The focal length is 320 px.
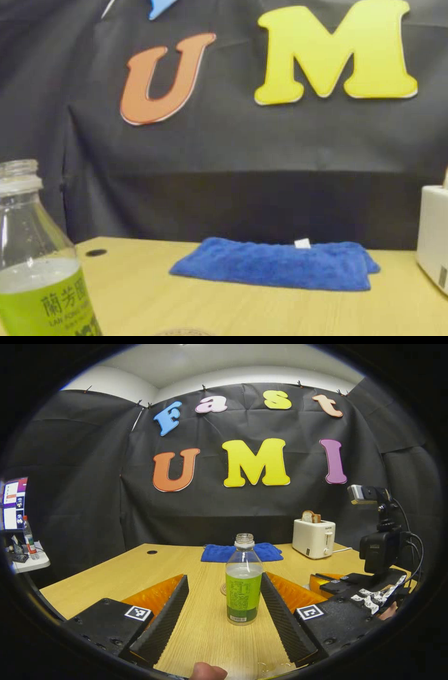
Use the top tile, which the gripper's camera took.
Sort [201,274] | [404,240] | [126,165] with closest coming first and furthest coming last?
[201,274]
[404,240]
[126,165]

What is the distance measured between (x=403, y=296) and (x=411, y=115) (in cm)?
43.2

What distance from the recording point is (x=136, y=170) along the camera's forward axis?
1004 mm

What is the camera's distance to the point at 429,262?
0.41m

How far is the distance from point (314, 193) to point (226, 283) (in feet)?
1.07

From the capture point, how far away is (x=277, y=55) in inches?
30.52

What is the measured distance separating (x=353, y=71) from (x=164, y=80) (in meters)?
0.57

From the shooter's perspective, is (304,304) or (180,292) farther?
(180,292)

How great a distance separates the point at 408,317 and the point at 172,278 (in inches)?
15.25

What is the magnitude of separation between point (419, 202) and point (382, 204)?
0.08m

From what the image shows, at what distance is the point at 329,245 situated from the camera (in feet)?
2.06

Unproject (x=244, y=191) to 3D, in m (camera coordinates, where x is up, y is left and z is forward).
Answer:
(-0.067, -0.051, 0.787)

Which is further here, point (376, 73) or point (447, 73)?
point (376, 73)

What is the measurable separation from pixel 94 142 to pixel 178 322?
1.00 meters

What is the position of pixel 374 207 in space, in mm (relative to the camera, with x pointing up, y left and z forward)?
(-86, -319, 619)

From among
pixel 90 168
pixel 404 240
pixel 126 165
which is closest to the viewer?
pixel 404 240

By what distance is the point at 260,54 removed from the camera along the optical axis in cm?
80.3

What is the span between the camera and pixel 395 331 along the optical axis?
25.9 centimetres

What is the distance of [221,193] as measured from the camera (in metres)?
0.82

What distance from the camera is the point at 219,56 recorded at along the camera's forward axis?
0.88 meters

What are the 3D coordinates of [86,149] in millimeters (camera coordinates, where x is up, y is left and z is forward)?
(123, 552, 1197)

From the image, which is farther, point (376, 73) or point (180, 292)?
point (376, 73)

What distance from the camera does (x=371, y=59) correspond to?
639 mm
